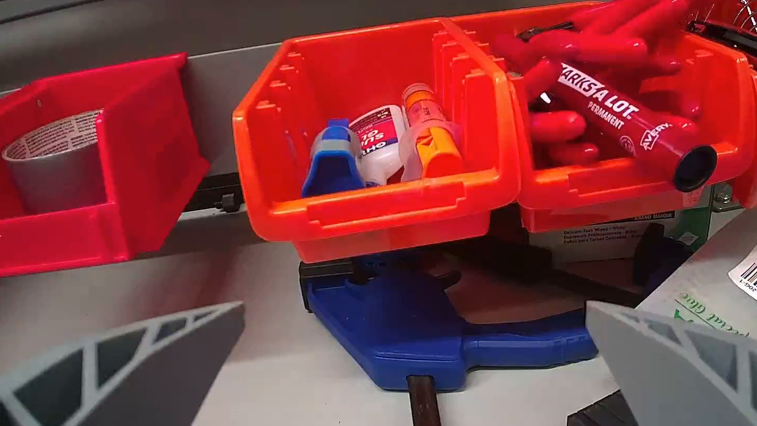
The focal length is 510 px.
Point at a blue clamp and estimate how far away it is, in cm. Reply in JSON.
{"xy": [388, 312], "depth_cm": 27.8}
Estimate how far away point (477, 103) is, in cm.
20.5
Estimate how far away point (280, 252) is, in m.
0.393
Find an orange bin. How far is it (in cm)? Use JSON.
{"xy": [327, 77], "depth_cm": 32.0}
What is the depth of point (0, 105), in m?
0.267
